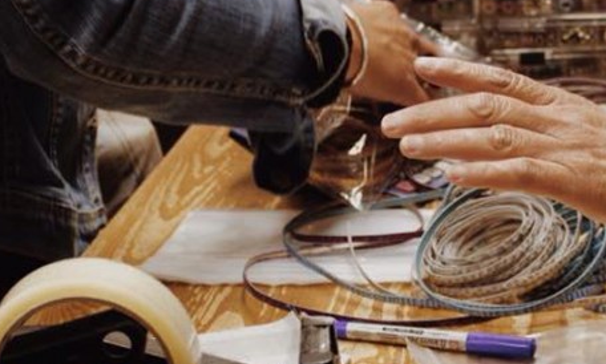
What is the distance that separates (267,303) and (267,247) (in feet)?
0.45

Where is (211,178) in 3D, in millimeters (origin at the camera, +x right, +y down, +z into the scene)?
(-111, -4, 1424)

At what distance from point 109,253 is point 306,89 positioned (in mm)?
271

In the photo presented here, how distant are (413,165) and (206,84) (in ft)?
1.08

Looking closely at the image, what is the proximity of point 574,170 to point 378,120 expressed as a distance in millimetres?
496

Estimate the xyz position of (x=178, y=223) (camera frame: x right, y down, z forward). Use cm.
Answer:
(-14, 5, 129)

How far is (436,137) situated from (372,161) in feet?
1.42

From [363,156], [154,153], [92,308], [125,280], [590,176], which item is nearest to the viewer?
[125,280]

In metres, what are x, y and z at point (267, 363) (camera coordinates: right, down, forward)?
(-0.03, 0.14, 0.92)

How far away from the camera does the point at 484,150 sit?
2.81ft

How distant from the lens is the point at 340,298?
107cm

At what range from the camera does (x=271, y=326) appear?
984 mm

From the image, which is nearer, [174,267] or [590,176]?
[590,176]

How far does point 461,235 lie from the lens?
3.72ft

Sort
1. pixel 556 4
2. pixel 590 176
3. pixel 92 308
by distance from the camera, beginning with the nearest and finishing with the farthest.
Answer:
1. pixel 590 176
2. pixel 92 308
3. pixel 556 4

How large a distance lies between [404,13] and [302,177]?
0.40 m

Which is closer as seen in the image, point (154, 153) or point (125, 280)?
point (125, 280)

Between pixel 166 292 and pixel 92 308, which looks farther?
pixel 92 308

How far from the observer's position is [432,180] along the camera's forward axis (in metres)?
1.31

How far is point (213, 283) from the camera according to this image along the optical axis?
44.0 inches

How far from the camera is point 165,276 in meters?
1.14

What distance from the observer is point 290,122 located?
121cm

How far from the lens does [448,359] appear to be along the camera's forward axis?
0.92 metres
